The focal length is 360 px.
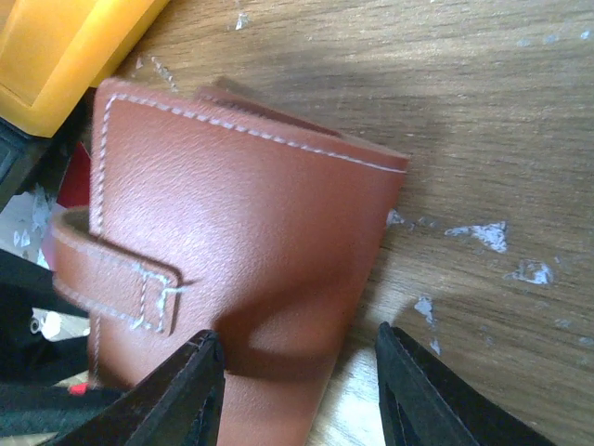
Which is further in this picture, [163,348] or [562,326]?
[163,348]

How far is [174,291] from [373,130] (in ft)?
0.22

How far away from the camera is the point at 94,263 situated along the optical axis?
0.09 m

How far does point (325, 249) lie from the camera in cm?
8.5

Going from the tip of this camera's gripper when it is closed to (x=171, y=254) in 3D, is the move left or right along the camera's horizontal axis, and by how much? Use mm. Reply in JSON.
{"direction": "left", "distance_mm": 32}

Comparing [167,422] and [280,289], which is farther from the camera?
[280,289]

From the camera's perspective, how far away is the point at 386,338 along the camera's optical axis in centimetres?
8.7

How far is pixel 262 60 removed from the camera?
11.6 cm

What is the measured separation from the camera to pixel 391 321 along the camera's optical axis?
0.316ft

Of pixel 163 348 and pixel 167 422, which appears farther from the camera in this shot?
pixel 163 348

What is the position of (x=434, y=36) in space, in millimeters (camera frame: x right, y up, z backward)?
(33, 45, -86)

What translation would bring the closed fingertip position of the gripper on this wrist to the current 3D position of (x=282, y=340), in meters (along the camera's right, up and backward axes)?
(-0.005, 0.003, 0.003)

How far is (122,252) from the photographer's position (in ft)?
0.31

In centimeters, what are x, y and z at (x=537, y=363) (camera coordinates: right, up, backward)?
(5.2, -3.0, -7.8)

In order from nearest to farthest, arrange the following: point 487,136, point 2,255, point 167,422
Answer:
point 167,422 → point 487,136 → point 2,255

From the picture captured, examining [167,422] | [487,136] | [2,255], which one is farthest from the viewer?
[2,255]

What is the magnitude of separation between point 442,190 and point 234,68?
0.08 metres

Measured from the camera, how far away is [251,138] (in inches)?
3.09

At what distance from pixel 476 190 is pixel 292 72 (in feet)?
0.21

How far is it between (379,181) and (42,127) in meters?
0.14

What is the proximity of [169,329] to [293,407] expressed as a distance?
41mm

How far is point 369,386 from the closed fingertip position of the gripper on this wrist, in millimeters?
24

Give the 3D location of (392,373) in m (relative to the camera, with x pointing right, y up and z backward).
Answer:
(0.022, -0.034, -0.083)

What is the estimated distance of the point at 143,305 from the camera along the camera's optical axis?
95 mm

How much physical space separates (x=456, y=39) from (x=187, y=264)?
83 mm

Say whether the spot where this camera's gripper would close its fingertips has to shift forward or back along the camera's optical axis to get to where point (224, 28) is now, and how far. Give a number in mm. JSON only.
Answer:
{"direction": "forward", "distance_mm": 30}

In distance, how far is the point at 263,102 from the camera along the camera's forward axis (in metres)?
0.12
